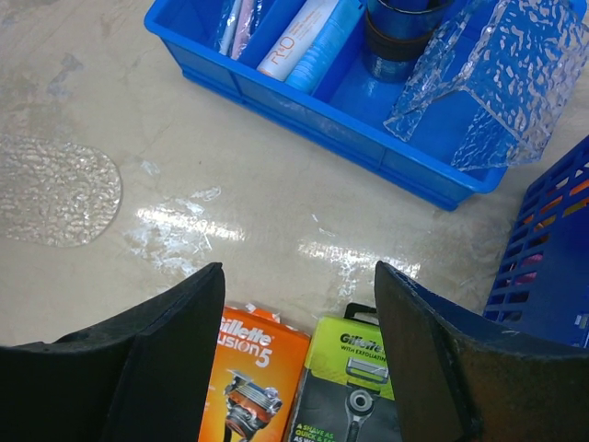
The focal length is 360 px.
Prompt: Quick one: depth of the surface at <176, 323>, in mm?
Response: Estimated at 92 mm.

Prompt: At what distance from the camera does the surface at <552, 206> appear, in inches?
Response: The depth is 10.9 in.

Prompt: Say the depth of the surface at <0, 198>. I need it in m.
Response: That's 0.405 m.

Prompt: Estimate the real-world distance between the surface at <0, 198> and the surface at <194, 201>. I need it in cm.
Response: 22.8 cm or so.

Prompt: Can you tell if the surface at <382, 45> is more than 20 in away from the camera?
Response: no

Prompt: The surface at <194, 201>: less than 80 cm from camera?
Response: yes

